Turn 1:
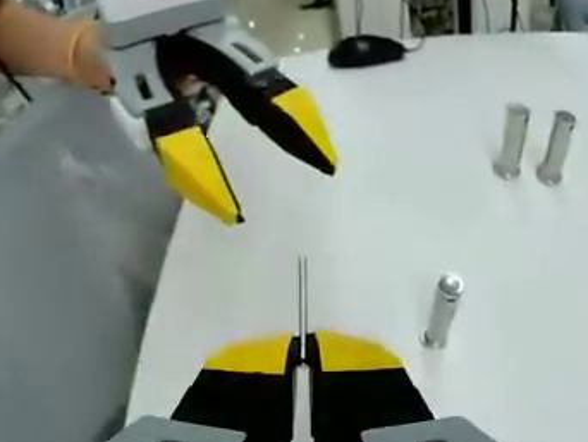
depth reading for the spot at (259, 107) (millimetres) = 178
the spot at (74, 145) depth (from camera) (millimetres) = 269
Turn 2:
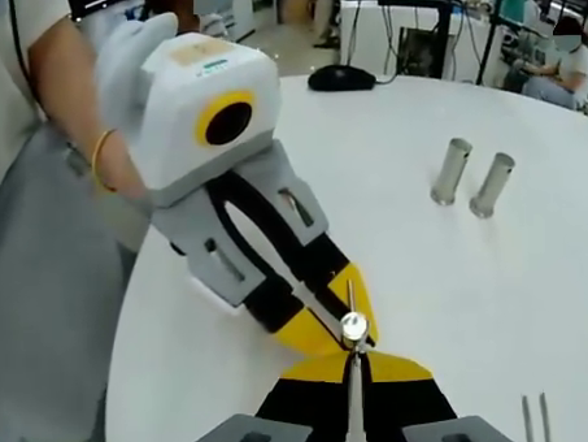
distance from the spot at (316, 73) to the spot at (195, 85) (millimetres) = 381
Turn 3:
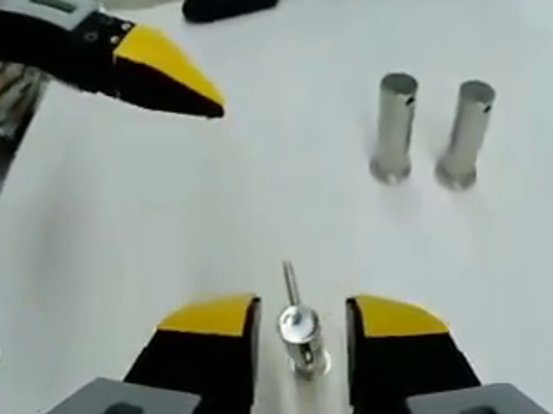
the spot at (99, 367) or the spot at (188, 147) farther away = spot at (188, 147)
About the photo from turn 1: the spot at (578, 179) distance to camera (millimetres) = 251
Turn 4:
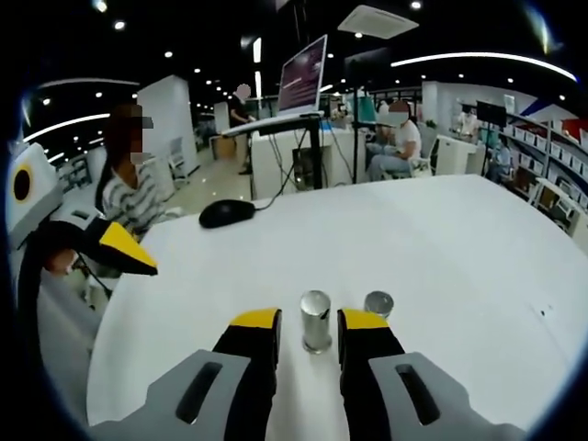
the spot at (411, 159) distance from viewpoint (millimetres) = 1575
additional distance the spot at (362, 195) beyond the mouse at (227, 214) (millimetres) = 77
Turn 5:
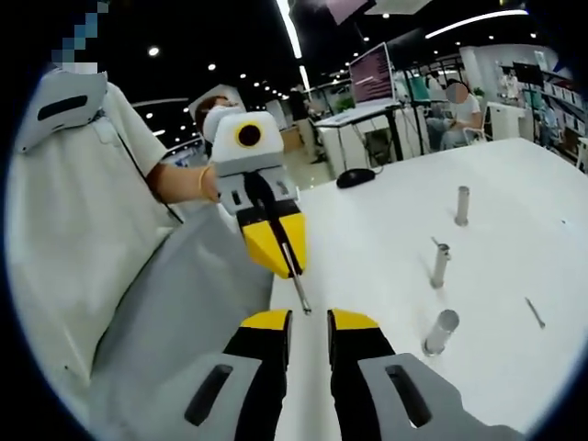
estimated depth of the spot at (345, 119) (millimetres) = 542
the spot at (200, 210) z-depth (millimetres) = 297
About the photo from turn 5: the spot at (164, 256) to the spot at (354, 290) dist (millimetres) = 264
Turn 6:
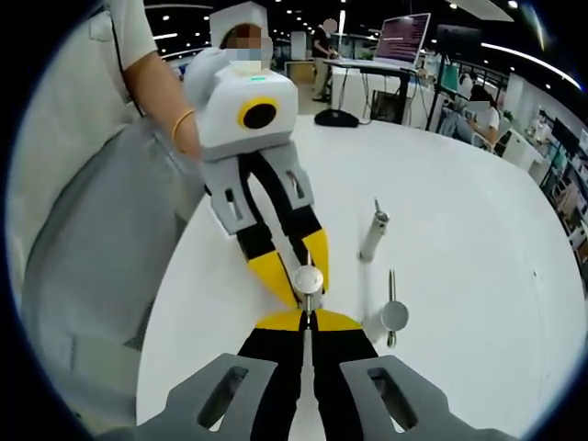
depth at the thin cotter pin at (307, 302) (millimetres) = 121
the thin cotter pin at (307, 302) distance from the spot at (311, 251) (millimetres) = 38
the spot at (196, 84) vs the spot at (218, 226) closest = spot at (196, 84)
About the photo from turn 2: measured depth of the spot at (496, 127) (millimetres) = 312
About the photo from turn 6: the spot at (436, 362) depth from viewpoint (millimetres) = 116
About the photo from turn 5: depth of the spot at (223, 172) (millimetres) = 183
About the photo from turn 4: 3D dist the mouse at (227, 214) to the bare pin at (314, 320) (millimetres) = 272
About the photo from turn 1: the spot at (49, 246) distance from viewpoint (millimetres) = 234
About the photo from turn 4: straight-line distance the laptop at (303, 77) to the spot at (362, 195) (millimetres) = 399
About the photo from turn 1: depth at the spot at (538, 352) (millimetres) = 176
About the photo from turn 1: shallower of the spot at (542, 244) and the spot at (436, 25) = spot at (542, 244)
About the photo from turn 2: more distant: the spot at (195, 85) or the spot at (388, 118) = spot at (388, 118)
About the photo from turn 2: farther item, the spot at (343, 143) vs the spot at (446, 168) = spot at (343, 143)
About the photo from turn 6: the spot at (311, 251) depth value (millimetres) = 143
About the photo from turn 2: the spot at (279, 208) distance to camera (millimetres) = 147
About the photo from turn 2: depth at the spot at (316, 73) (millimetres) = 405
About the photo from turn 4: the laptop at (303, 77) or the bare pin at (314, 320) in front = bare pin
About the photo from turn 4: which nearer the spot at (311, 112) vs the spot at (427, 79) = spot at (311, 112)
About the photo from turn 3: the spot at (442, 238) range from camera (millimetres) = 195
